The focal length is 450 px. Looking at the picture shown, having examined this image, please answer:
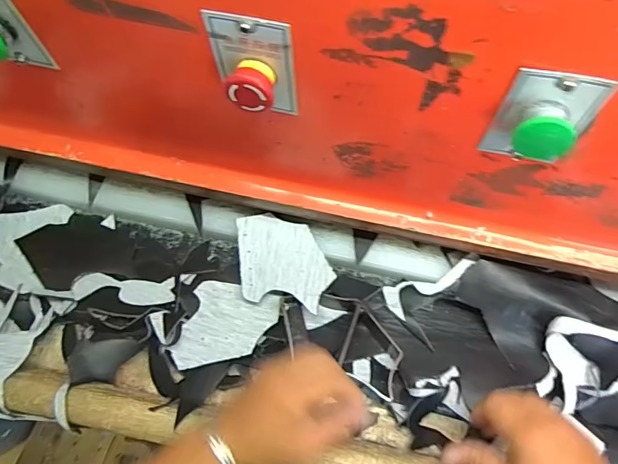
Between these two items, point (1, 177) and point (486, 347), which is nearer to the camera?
point (486, 347)

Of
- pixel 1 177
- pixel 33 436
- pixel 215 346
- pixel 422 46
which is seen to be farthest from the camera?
pixel 33 436

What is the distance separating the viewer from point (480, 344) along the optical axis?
1.605 ft

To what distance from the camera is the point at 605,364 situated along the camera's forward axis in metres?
0.453

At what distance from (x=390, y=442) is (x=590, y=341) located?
0.238m

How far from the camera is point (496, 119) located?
1.067 ft

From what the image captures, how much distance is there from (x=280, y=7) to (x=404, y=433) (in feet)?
1.328

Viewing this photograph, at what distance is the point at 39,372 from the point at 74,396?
0.177 ft

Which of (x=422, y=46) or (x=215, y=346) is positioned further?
(x=215, y=346)

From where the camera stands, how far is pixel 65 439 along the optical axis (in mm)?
1190

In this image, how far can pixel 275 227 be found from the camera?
1.730 feet

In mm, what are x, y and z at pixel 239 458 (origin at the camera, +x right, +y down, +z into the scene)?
(-53, 175, 341)

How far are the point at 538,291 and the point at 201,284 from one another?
15.16 inches

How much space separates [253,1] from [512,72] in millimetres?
174

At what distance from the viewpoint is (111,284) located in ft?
1.714

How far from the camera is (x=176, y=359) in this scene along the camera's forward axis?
18.74 inches

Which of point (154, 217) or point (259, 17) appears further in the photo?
point (154, 217)

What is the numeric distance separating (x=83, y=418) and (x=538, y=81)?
0.482 m

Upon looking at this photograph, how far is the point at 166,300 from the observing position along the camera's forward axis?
0.520 meters

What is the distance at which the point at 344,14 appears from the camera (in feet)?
0.922

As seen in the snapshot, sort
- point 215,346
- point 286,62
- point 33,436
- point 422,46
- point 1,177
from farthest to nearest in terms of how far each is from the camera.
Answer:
point 33,436, point 1,177, point 215,346, point 286,62, point 422,46

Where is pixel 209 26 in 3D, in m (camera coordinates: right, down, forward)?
(-0.068, -0.141, 0.315)

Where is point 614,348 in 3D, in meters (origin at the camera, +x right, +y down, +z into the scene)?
(0.318, 0.121, 0.447)
